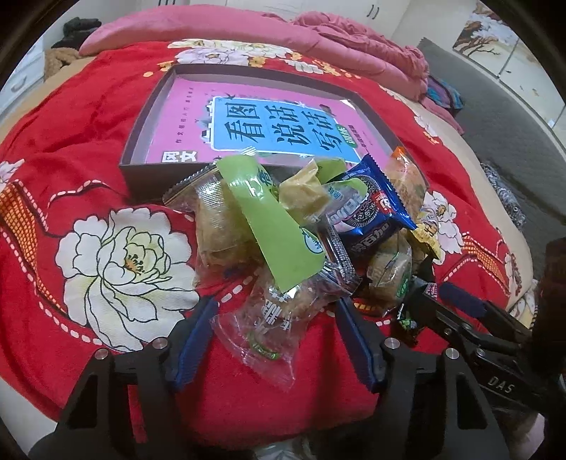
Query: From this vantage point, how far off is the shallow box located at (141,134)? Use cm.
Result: Approx. 14.2 cm
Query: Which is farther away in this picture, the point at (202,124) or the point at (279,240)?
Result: The point at (202,124)
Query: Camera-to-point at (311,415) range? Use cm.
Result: Approx. 10.3 cm
